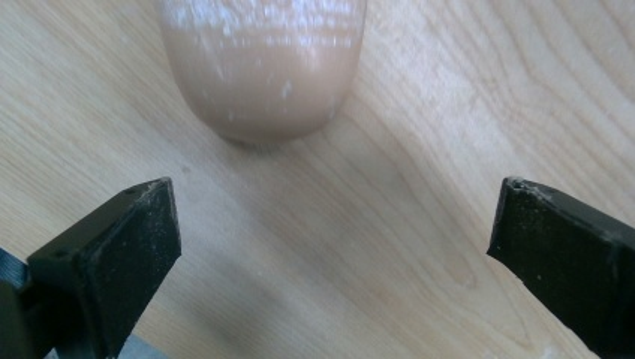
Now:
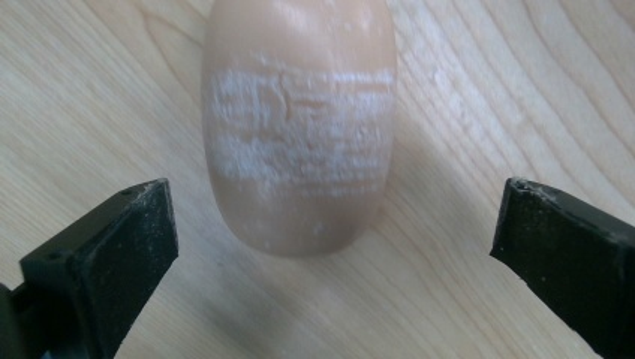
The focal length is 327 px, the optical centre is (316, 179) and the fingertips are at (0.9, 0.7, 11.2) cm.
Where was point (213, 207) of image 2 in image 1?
[172, 89]
